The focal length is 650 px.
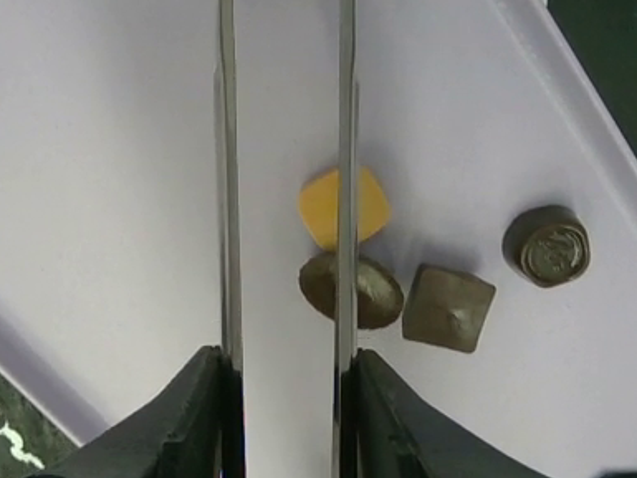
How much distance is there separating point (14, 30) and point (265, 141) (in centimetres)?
8.7

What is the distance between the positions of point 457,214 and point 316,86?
2.60 inches

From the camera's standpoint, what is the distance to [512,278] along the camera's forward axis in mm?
239

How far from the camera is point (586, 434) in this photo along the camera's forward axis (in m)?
0.260

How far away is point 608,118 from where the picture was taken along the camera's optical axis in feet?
0.717

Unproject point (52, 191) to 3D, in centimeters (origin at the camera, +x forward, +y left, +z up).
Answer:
(22.2, 9.2, 1.6)

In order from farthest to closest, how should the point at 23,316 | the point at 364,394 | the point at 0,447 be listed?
the point at 0,447
the point at 23,316
the point at 364,394

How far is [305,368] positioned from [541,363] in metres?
0.091

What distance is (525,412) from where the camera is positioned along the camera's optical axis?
0.256 metres

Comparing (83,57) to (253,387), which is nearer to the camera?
(83,57)

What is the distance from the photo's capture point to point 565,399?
0.254 metres

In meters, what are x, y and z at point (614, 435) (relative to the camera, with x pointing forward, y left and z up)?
(0.261, -0.120, -0.080)

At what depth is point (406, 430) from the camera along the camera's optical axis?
93mm

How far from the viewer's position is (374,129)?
221mm

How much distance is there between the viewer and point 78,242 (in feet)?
0.747

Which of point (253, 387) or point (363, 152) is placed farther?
point (253, 387)

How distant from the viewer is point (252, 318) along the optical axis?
0.239m

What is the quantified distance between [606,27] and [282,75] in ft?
0.352

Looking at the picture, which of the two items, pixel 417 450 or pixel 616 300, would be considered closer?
pixel 417 450

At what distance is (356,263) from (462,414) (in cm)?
8.3

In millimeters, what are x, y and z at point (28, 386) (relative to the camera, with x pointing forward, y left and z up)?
(237, 109, -55)

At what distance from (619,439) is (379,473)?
0.690ft

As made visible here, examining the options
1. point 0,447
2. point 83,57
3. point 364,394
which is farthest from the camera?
point 0,447
